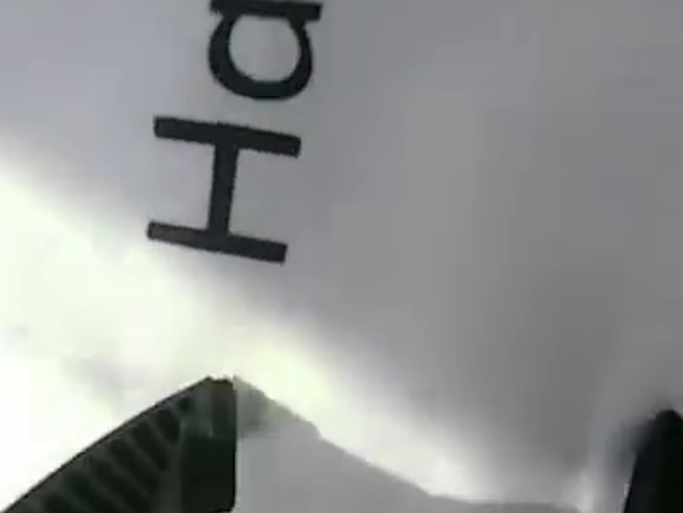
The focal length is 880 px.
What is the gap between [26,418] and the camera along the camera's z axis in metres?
0.140

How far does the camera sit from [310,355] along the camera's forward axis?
0.136 m

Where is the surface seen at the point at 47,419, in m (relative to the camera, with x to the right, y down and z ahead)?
(-0.047, 0.026, 0.140)

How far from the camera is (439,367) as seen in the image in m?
0.137

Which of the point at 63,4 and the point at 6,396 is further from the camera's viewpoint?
the point at 6,396

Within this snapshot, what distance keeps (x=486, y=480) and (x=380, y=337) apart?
32mm

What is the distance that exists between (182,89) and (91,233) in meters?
0.026

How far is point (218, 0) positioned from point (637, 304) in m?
0.074

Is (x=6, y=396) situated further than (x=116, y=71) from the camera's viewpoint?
Yes

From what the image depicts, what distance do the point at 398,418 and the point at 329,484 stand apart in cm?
1.7

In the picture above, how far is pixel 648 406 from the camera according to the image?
139 mm

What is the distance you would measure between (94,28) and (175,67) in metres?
0.011

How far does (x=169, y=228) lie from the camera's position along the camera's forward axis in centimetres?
12.6

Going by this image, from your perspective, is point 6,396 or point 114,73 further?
point 6,396

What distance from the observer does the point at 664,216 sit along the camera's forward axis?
12.6 cm

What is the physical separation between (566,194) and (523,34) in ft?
0.077

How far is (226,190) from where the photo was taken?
12.4 cm

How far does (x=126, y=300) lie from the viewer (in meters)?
0.131

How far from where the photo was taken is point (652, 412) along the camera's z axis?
14.0 centimetres

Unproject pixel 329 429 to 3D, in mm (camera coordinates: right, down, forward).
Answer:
(-2, 28, 141)

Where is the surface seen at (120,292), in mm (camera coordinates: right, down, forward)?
(-33, 5, 131)
